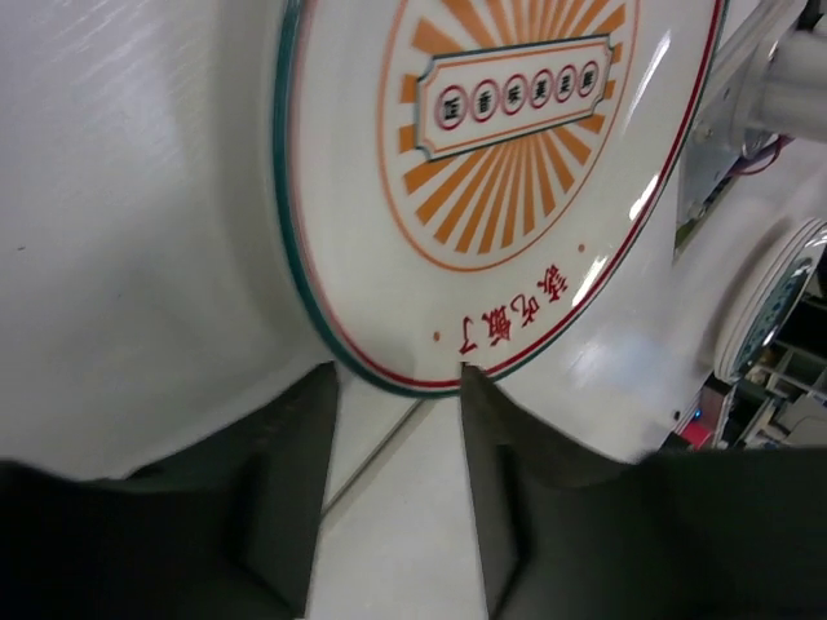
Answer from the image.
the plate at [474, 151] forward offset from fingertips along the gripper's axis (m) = 0.060
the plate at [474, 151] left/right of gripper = right
